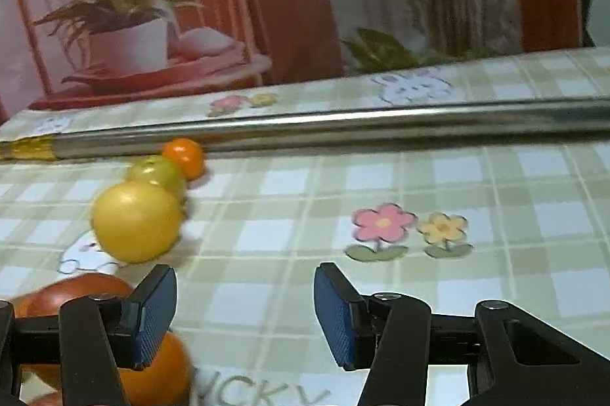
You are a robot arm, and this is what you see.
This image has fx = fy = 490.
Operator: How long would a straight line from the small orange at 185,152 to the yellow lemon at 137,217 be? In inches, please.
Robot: The distance is about 4.2in.
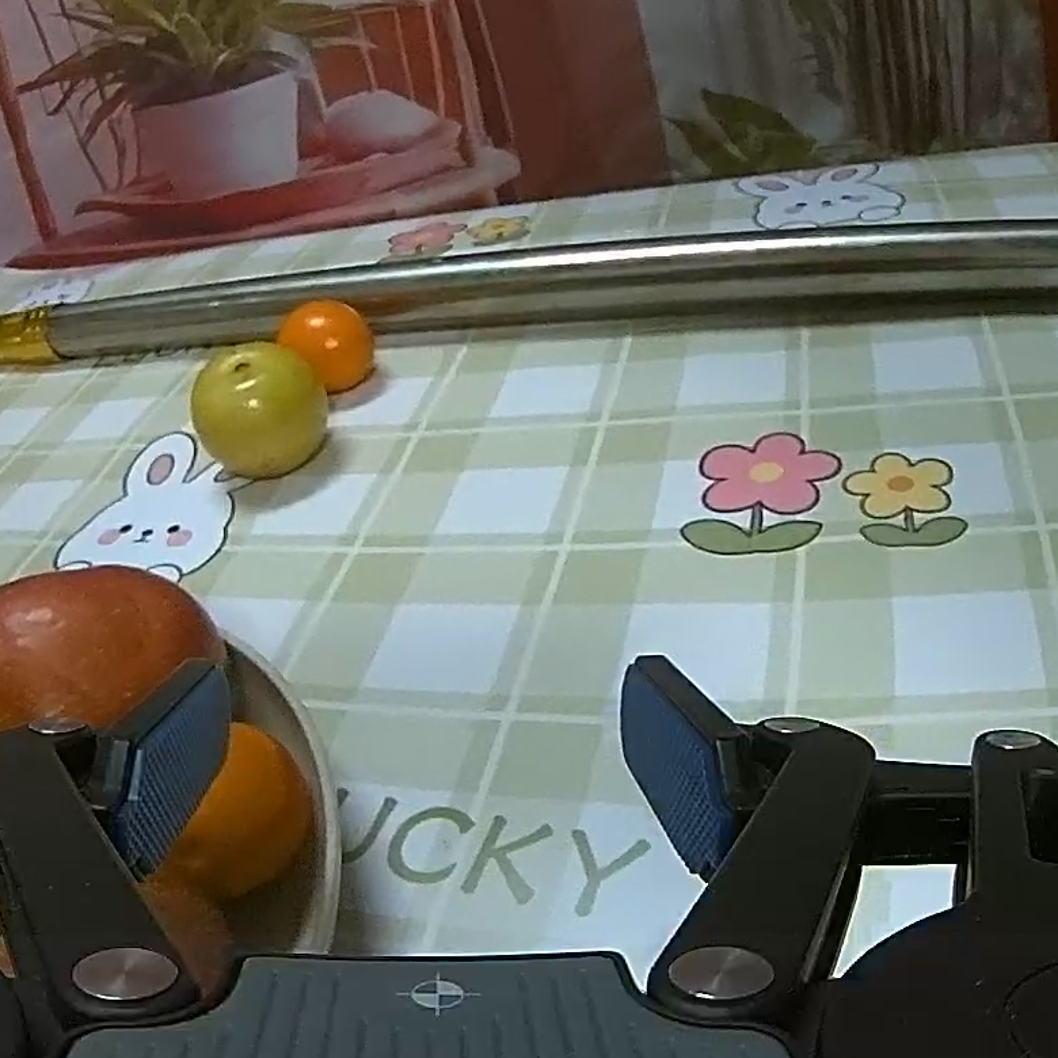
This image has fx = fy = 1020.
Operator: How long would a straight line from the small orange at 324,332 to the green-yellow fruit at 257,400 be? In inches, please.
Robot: The distance is about 2.3in.
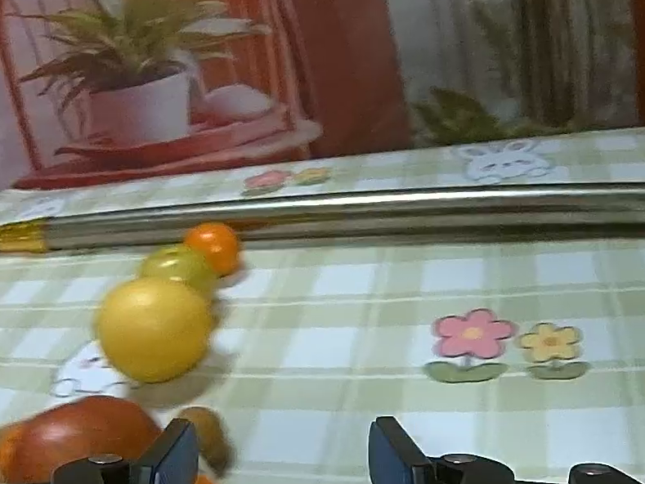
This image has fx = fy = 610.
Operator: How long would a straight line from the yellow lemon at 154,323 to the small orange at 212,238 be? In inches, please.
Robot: The distance is about 4.2in.
